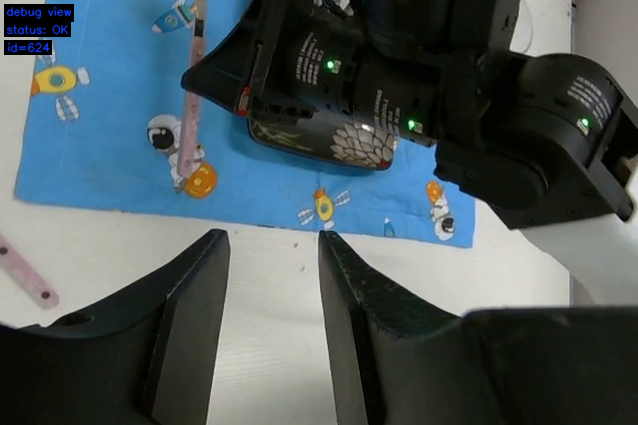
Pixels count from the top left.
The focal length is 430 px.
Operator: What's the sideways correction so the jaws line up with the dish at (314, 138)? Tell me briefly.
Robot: Looks like 3.5 centimetres right.
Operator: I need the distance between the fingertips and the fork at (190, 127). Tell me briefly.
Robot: roughly 23.0 centimetres
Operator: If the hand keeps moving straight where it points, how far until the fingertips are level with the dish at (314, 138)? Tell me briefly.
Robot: 25.1 centimetres from the fingertips.
